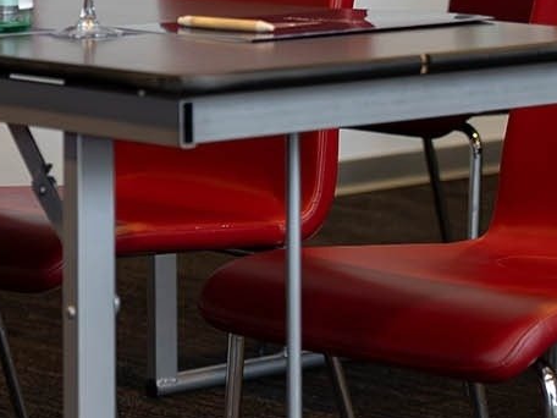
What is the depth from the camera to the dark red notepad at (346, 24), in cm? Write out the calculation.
Edges: (163, 22), (490, 22)
Real span across the view ≈ 35.1 cm
Apparent span = 490 − 163 = 327 px
Focal length ≈ 2570 px
Distance from the camera = focal length × real span ÷ apparent span = 2570 × 35.1 ÷ 327 = 275.9 cm
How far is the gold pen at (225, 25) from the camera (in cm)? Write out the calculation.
Edges: (176, 20), (274, 28)
Real span across the view ≈ 10.4 cm
Apparent span = √((274 − 176)² + (28 − 20)²) = 98 px
Distance from the camera = focal length × real span ÷ apparent span = 2570 × 10.4 ÷ 98 = 272.7 cm
